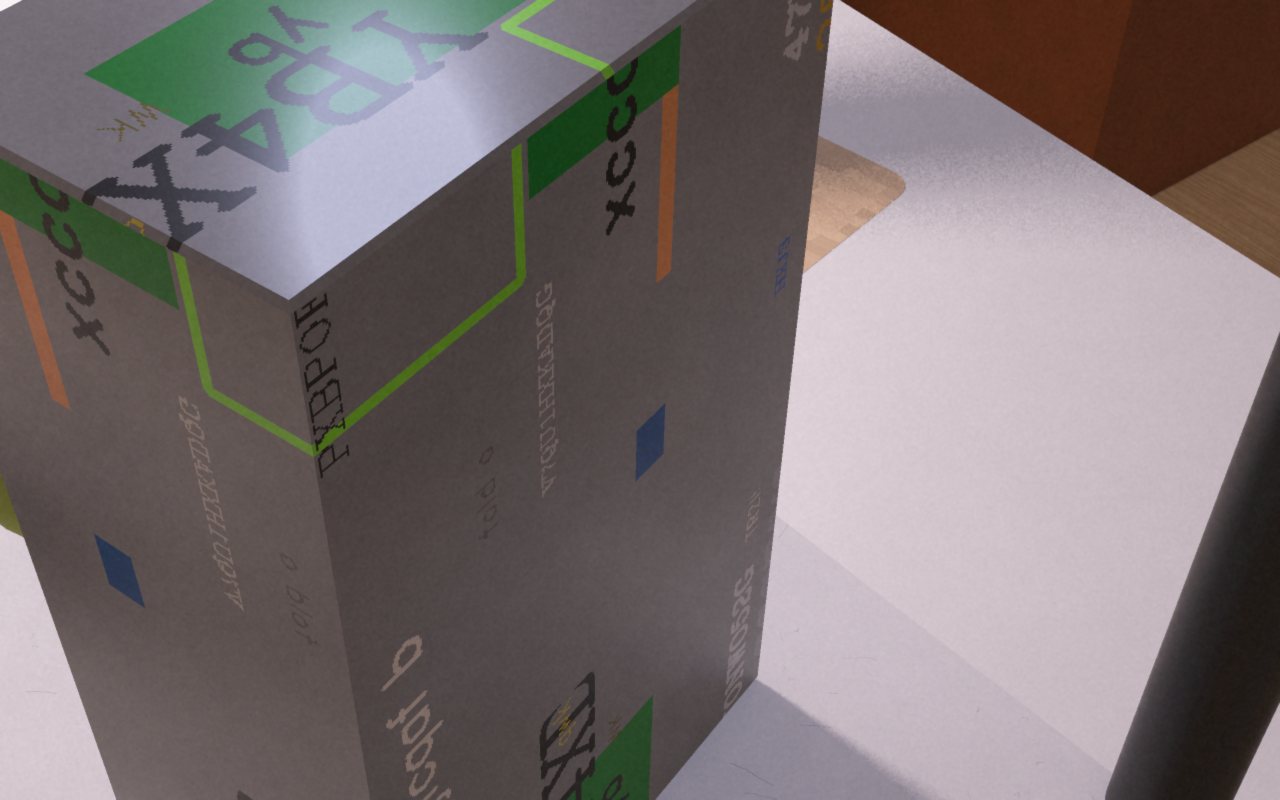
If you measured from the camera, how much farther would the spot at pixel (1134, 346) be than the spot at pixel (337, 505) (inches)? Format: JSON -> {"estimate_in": 25.4}
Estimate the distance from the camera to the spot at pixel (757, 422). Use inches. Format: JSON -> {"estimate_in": 10.3}
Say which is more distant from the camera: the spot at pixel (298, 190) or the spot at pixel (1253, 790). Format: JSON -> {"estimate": "spot at pixel (1253, 790)"}
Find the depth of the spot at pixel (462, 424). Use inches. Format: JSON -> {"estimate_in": 7.3}
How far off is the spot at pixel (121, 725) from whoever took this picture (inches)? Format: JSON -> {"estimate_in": 9.7}
